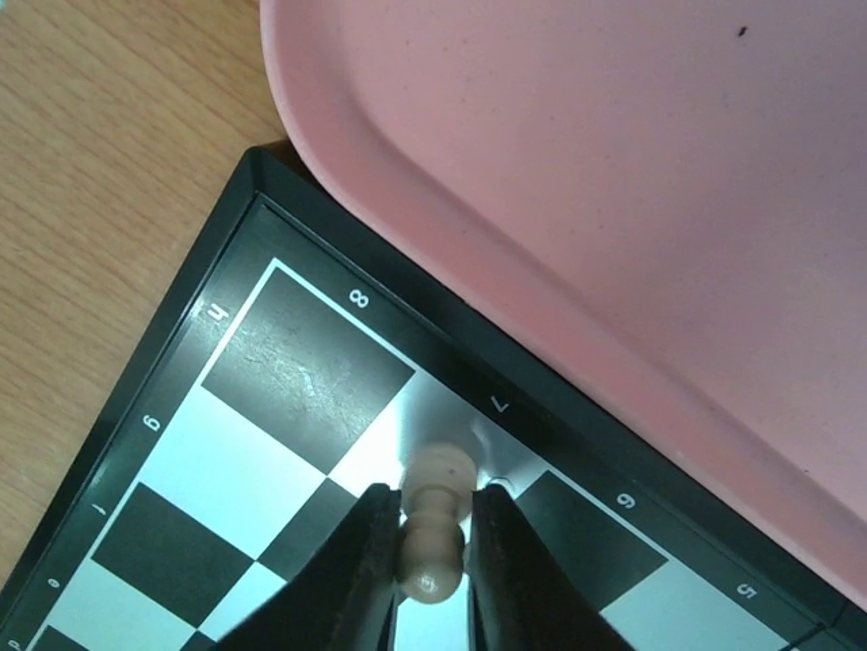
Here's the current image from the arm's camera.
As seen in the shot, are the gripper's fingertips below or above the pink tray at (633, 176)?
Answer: Below
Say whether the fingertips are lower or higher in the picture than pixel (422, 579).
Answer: Higher
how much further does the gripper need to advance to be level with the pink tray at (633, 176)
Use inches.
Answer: About 1.0 in
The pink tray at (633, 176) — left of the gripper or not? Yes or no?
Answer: No
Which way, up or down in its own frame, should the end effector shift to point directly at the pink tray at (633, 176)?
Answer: Up
